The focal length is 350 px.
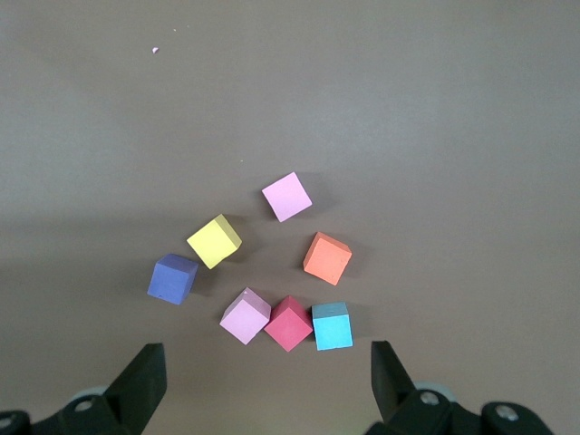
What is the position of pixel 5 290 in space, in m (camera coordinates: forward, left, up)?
(0.652, 0.537, -0.134)

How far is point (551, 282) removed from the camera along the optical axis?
24.87 inches

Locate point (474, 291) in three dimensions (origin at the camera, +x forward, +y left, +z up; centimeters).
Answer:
(63.8, -33.3, -13.3)

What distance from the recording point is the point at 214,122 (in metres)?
0.597

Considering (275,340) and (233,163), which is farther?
(275,340)

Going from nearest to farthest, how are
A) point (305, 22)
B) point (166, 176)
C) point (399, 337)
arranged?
point (305, 22), point (166, 176), point (399, 337)

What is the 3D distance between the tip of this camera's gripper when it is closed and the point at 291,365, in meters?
0.552

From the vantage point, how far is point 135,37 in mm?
577

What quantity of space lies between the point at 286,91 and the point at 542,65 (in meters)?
0.422

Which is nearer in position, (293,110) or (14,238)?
(293,110)

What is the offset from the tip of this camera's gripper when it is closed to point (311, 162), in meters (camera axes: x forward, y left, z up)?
(0.442, -0.044, 0.157)

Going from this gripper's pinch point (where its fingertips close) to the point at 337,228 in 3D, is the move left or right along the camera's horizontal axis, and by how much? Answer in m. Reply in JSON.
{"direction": "right", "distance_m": 0.091}

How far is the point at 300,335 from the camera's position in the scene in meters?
0.599

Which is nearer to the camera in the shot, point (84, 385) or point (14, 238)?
point (14, 238)

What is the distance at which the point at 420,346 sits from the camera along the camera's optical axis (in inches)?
25.89

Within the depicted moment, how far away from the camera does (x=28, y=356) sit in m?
0.674

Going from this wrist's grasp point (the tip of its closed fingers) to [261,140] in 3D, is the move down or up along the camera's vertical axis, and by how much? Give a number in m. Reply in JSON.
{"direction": "up", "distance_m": 0.193}

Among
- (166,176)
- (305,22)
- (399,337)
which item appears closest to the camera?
(305,22)

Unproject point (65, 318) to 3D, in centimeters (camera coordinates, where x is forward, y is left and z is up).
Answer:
(65.9, 42.9, -18.9)

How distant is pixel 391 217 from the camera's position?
2.031 feet

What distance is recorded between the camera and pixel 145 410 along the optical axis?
12.6cm

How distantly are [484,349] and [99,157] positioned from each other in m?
0.786

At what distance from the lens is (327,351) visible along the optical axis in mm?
663

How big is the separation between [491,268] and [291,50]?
0.519m

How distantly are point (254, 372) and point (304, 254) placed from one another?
255 mm

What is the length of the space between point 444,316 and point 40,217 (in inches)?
29.92
